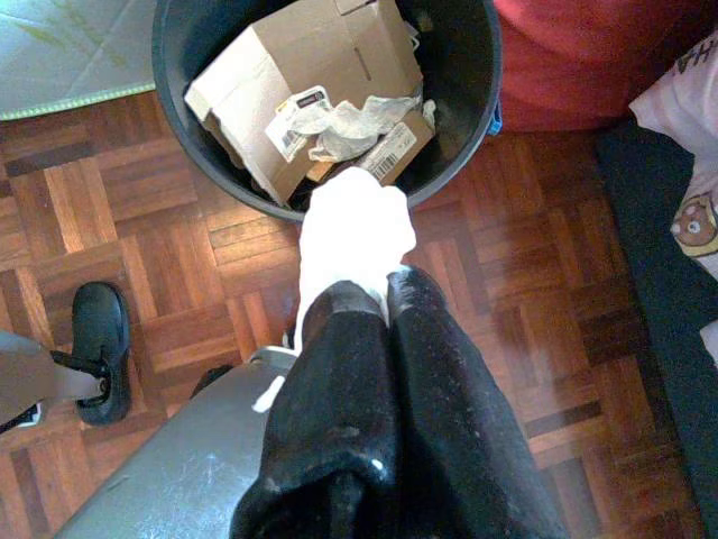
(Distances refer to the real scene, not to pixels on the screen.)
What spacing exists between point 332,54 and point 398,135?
0.352 feet

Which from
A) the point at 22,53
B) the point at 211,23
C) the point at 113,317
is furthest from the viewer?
the point at 113,317

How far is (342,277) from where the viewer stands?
0.307 ft

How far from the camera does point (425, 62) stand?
1.552ft

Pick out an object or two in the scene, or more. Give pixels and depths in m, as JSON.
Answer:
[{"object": "white crumpled wad", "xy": [353, 229], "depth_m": 0.106}]

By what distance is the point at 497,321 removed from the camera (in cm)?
68.6

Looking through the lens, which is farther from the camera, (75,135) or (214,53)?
(75,135)

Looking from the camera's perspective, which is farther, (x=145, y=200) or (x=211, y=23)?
(x=145, y=200)

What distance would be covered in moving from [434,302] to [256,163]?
409mm

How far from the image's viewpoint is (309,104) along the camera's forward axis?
0.48m

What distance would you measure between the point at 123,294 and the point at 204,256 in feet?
0.42

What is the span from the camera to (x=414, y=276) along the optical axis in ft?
0.30

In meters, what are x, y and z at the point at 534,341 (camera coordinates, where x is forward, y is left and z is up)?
(0.693, -0.276, -0.119)

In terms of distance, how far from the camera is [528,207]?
0.69 metres

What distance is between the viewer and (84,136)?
647 millimetres

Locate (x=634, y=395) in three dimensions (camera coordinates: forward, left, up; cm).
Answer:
(71.4, -44.6, -20.9)

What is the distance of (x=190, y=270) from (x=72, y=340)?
0.20 m

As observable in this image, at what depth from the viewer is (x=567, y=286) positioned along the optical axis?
696 millimetres
